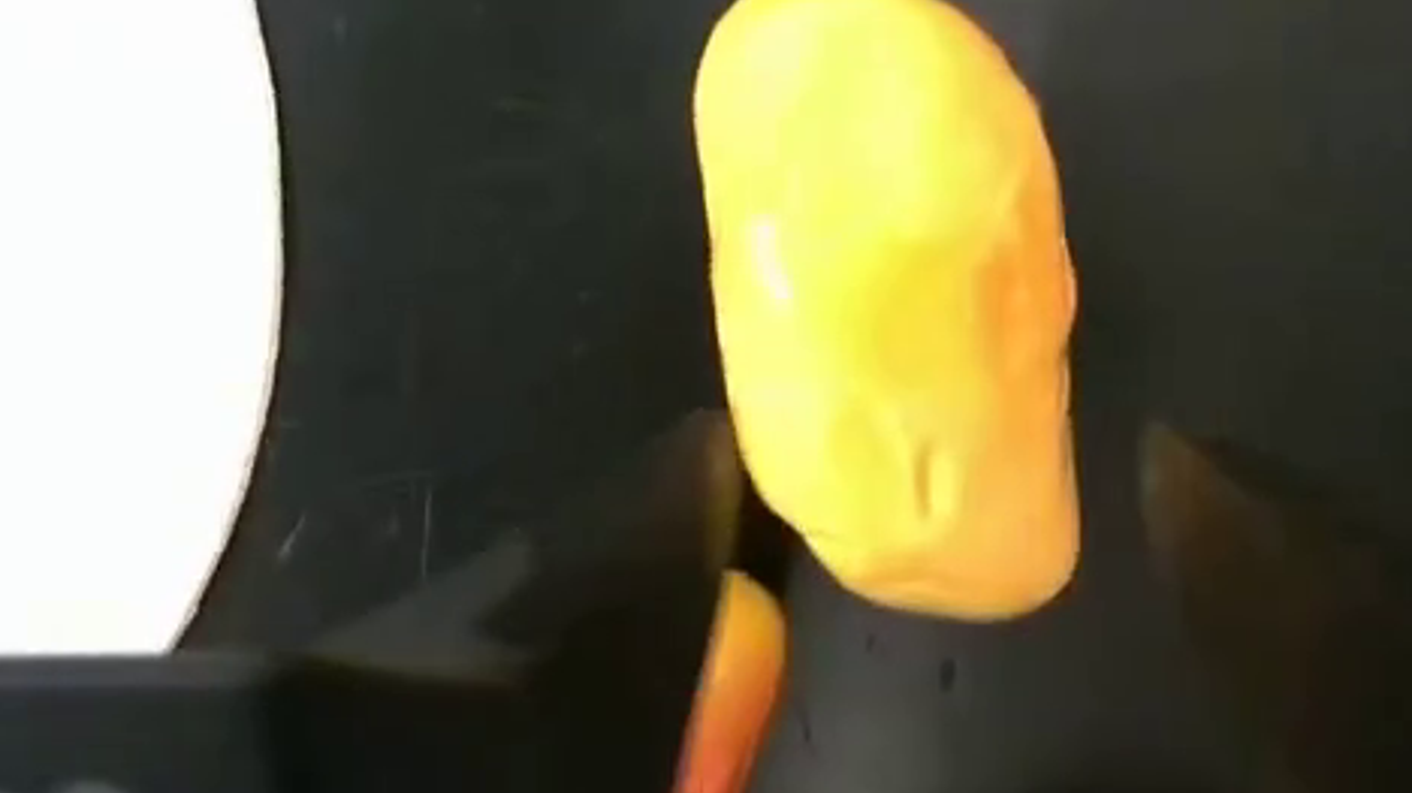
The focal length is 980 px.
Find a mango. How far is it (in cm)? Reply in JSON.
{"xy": [888, 293], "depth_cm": 14.6}
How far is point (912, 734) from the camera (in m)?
0.21
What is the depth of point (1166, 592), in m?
0.20
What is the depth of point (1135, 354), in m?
0.20
